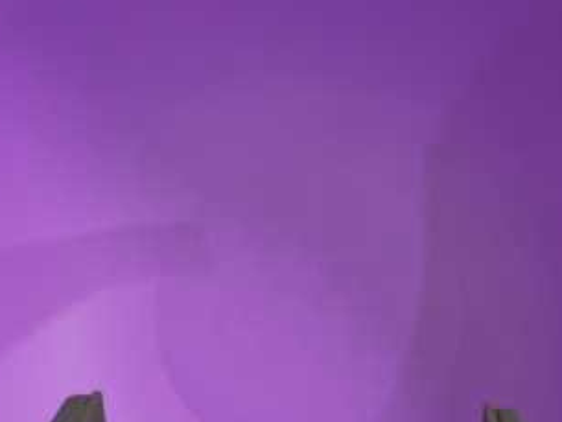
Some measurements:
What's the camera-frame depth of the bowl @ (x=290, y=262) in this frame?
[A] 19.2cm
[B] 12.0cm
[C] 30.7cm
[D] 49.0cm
A
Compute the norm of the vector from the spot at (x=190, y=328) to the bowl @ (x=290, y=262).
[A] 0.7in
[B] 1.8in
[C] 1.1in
C
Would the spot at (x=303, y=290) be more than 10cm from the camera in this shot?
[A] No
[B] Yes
B
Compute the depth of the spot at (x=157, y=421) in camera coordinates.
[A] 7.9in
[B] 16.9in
A
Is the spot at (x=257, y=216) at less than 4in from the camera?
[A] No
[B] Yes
A
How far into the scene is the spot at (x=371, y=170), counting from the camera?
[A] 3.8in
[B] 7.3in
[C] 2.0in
B
